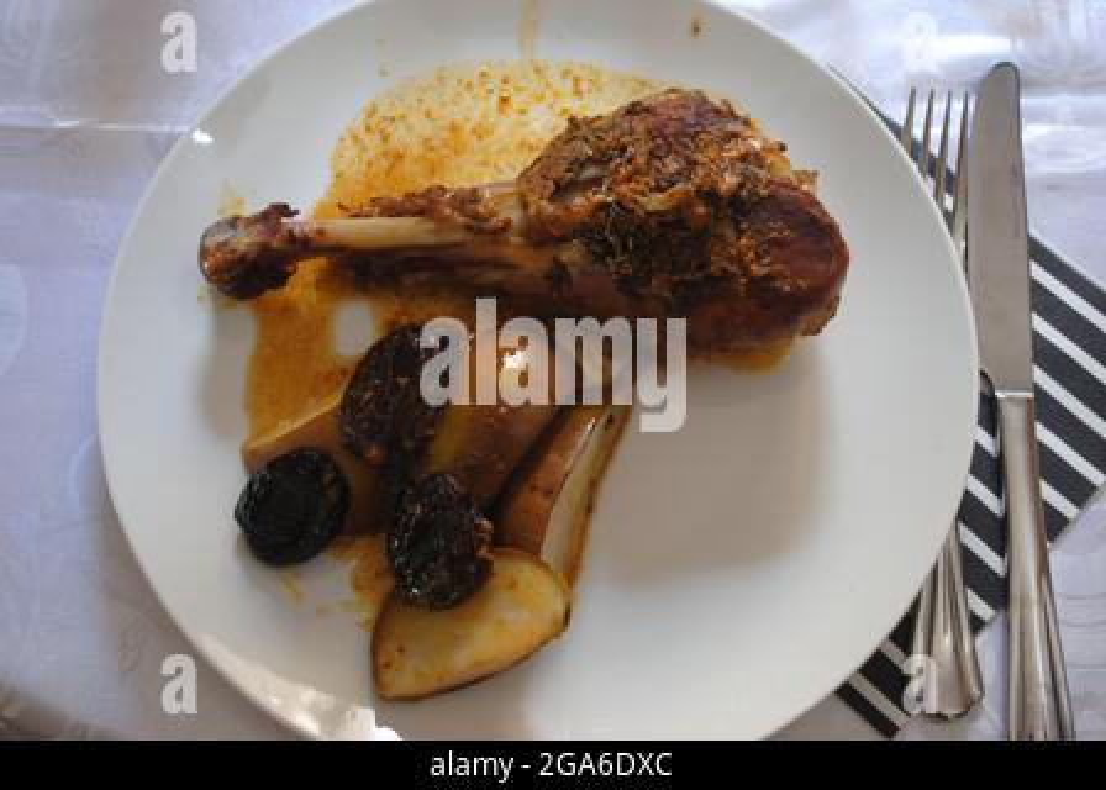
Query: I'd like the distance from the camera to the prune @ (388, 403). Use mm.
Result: Roughly 460 millimeters.
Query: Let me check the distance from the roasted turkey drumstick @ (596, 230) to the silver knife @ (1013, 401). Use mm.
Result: Roughly 154 millimeters.
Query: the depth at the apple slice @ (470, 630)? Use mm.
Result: Roughly 451 millimeters.
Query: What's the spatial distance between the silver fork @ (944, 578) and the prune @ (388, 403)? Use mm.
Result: Roughly 184 millimeters.
